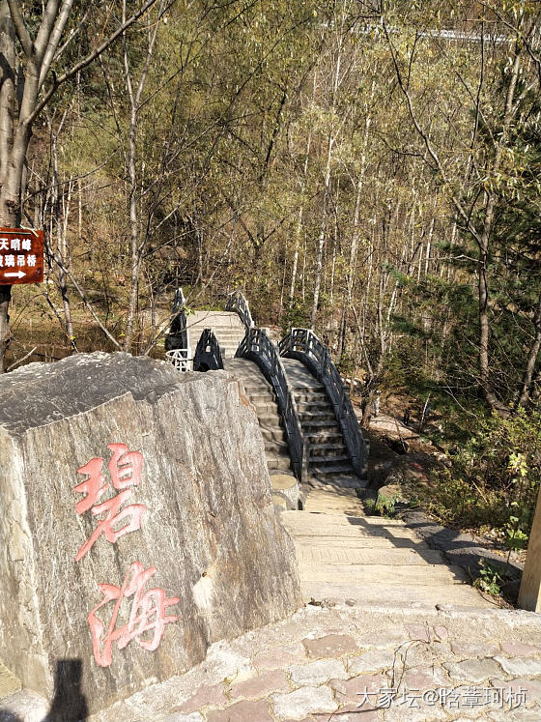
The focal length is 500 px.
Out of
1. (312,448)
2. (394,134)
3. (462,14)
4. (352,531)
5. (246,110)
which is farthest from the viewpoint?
(246,110)

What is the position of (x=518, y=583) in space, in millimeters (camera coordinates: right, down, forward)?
(1819, 1631, 3656)

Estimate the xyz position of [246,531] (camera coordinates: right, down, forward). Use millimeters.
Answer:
(-140, 1005, 2945)

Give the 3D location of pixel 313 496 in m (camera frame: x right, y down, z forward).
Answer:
(0.83, 2.60, 9.59)

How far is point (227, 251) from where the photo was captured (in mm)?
7723

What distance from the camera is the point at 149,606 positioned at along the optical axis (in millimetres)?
2438

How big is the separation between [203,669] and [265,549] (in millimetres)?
705

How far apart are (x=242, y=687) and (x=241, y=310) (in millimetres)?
15758

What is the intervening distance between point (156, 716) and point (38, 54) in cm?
471

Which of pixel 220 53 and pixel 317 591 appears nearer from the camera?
pixel 317 591

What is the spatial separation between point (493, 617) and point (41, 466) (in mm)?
2808

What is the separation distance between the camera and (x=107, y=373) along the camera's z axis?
2.73m

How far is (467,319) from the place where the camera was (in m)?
9.76

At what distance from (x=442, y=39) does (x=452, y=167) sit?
2.70 metres

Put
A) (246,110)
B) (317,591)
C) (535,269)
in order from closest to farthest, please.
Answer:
1. (317,591)
2. (535,269)
3. (246,110)

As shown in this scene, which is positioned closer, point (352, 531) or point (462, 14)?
point (352, 531)

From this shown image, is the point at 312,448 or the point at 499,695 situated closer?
the point at 499,695

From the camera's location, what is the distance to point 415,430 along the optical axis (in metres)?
16.0

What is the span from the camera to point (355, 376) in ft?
63.9

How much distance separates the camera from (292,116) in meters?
20.5

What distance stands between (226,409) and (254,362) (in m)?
10.1

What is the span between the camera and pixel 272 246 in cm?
2261

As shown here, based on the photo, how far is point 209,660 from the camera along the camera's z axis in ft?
8.62
